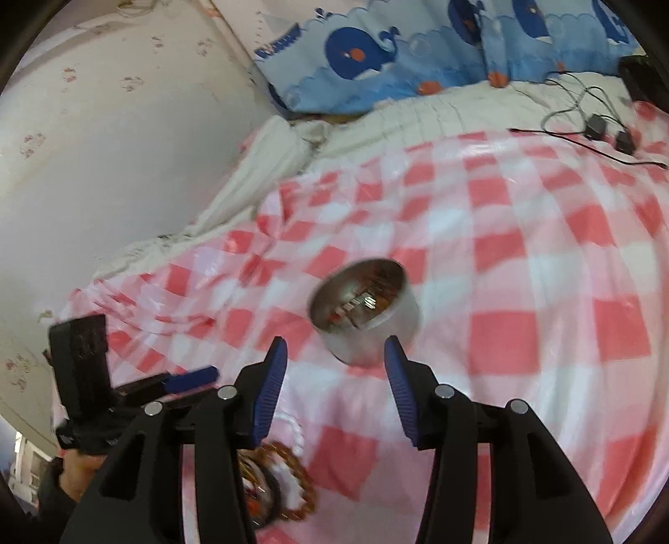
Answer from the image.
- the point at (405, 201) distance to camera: 37.2 cm
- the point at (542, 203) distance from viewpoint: 21.5 cm
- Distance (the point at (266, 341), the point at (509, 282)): 25.2 cm
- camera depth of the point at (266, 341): 27.7 cm
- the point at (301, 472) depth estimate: 16.3 cm
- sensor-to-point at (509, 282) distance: 18.3 cm
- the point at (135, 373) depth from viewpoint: 34.2 cm
